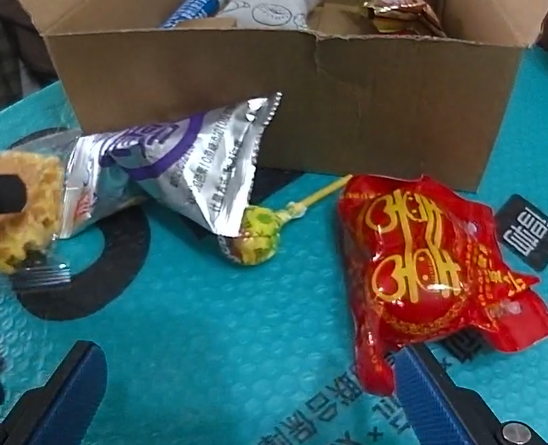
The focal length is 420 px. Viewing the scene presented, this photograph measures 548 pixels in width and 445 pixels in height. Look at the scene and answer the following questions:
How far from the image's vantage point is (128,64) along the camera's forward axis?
18.1 cm

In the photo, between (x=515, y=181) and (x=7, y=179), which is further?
(x=515, y=181)

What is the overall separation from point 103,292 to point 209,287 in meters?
0.050

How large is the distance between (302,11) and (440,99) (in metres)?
0.157

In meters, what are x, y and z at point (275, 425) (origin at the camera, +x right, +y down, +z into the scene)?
(0.001, 0.074, 0.141)

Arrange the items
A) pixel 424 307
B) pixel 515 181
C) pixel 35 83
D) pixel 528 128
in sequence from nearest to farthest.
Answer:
pixel 424 307
pixel 515 181
pixel 528 128
pixel 35 83

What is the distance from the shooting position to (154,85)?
0.188m

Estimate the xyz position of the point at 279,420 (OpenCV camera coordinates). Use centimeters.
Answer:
(0.3, 7.3, 14.2)

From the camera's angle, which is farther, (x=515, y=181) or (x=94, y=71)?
(x=515, y=181)

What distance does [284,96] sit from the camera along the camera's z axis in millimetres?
179

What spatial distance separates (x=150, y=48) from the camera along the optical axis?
0.557 ft

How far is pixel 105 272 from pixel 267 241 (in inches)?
3.18

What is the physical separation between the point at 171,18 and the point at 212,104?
15.3 cm

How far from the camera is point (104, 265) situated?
7.49 inches

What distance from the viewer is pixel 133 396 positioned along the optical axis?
149mm

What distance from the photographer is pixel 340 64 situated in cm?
15.9

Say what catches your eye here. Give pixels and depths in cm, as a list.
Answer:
- lollipop (260, 227): 17.3 cm
- whole red packet (430, 275): 13.4 cm

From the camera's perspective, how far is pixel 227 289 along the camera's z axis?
179 mm
